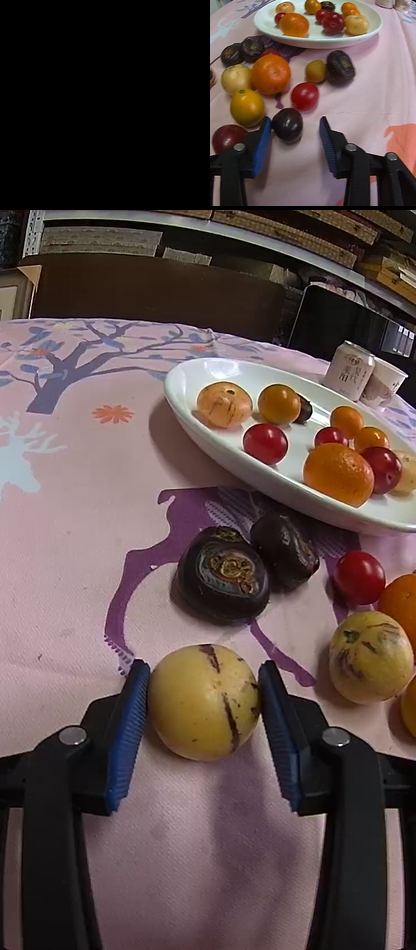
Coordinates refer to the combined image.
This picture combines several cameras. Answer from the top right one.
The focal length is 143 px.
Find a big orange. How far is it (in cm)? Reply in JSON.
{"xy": [271, 74], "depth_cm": 14.5}
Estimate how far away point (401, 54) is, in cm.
19.3
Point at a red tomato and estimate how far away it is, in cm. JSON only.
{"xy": [305, 96], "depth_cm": 13.5}
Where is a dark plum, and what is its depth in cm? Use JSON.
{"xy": [288, 125], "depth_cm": 11.1}
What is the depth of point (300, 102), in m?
0.14
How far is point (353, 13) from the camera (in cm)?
22.8
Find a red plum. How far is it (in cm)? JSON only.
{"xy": [228, 138], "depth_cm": 9.9}
